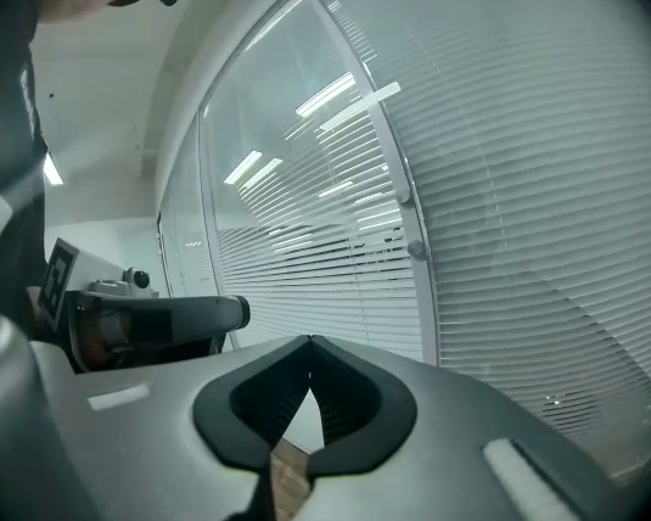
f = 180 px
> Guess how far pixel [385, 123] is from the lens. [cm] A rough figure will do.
It's roughly 34cm from the lens.
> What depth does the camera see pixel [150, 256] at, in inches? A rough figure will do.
I'd say 96in.
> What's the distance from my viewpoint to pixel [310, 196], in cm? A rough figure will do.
48cm.
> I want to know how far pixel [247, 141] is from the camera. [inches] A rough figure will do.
Estimated at 24in.
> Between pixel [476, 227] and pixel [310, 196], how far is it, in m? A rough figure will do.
About 0.40m apart.
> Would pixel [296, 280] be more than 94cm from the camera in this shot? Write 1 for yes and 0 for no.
0
